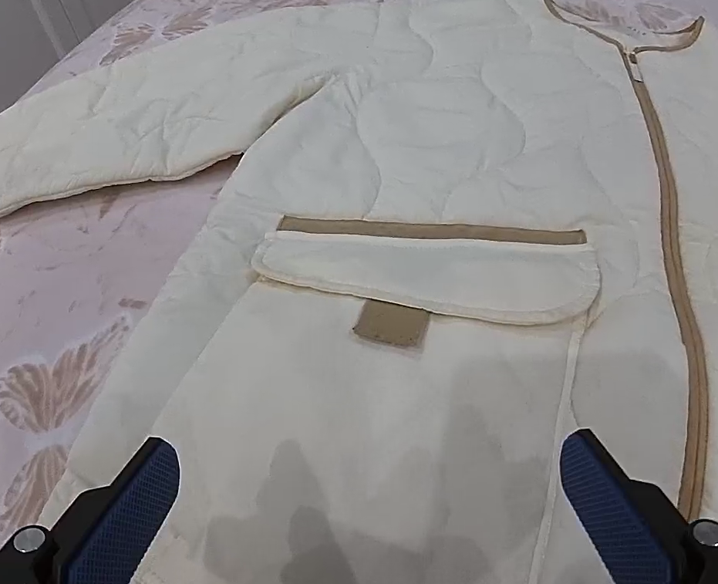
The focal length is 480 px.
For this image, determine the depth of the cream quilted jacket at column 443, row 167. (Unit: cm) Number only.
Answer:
25.0
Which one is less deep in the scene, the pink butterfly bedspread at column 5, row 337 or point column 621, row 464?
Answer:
point column 621, row 464
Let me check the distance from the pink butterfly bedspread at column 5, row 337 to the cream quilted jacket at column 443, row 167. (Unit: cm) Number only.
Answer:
28.3
